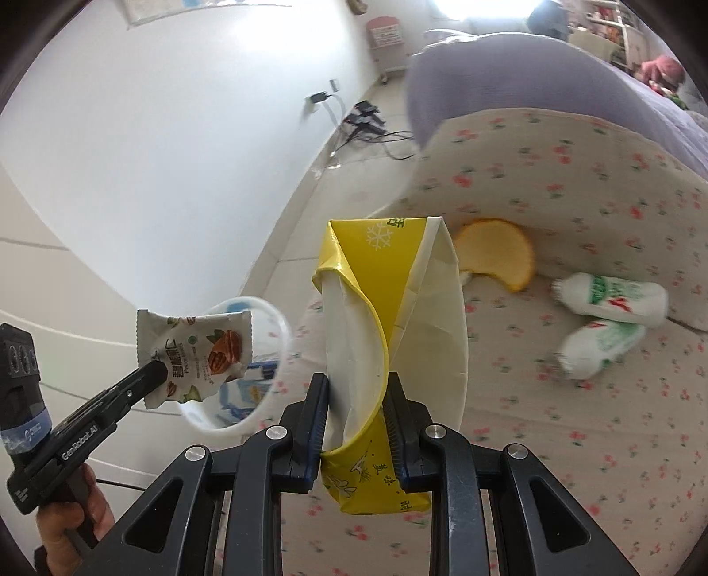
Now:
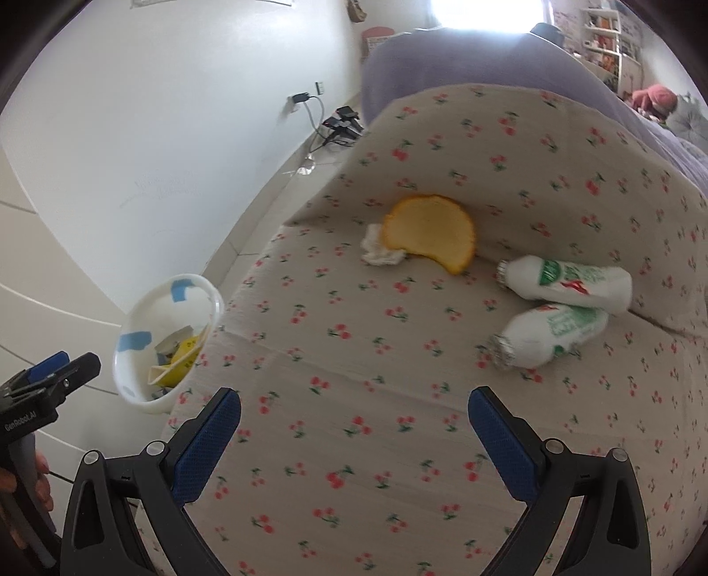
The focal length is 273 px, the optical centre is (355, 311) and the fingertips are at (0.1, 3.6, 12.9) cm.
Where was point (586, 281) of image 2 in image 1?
[629, 299]
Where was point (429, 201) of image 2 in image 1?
[490, 224]
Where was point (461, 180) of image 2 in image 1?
[522, 208]
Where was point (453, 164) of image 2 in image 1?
[513, 191]
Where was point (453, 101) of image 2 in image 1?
[509, 127]
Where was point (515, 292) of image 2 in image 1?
[568, 308]
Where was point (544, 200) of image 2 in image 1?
[595, 225]
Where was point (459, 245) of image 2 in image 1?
[518, 265]
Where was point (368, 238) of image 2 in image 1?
[434, 260]
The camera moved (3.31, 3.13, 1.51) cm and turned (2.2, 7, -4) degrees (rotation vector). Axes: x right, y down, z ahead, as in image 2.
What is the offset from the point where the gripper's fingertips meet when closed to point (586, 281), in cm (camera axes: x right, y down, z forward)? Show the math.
Match in image 1: (629, 299)
Lens distortion: too large to triangulate
Estimated depth ≈ 14.2 cm
Right of the camera ≈ 16.4 cm
Down from the camera ≈ -2.1 cm
From the fingertips = (right, down, depth) - fingertips = (16.4, -2.1, 14.2) - (0.1, 3.6, 12.9) = (16.3, -5.7, 1.3) cm
Between the fingers? no
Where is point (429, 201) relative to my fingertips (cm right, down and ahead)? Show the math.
Match in image 1: (490, 224)
Lens distortion: significant, but it mostly cancels in the depth
With the camera's turn undone = (490, 224) rotated by (-2.2, -7, 4) degrees = (454, 247)
Shift in y = 247 - 201 = 46 px
Pixels from centre = 247 - 311 = -64 px
Depth = (focal length × move down - pixels from centre × move ahead) / shift = (273 × 3.13 - (-64) × 1.51) / 46 = (854.49 - (-96.64)) / 46 = 951.13 / 46 = 20.7 cm
Right of the camera ≈ 6.0 cm
Down from the camera ≈ -9.1 cm
From the fingertips = (right, down, depth) - fingertips = (6.0, -9.1, 20.7) - (0.1, 3.6, 12.9) = (5.9, -12.7, 7.8) cm
Between the fingers? no
